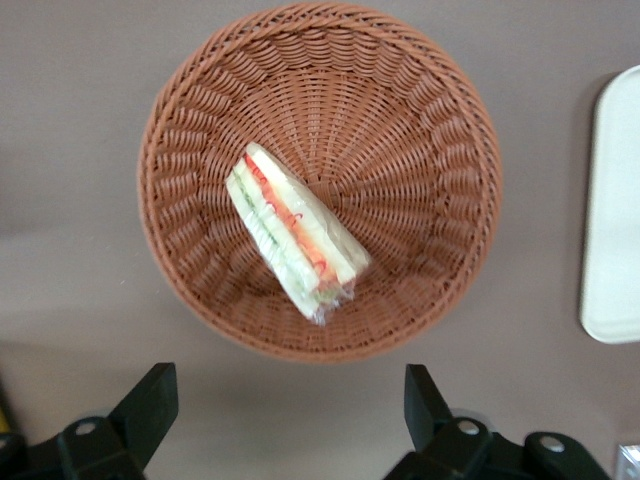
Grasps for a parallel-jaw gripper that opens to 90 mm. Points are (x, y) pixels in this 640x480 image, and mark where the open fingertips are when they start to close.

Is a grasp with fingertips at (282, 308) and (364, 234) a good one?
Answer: Yes

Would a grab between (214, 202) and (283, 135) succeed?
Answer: No

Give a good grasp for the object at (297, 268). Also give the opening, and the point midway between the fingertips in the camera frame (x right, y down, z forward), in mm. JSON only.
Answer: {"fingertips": [[278, 295], [352, 230]], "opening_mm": 75, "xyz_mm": [-6, 14, 285]}

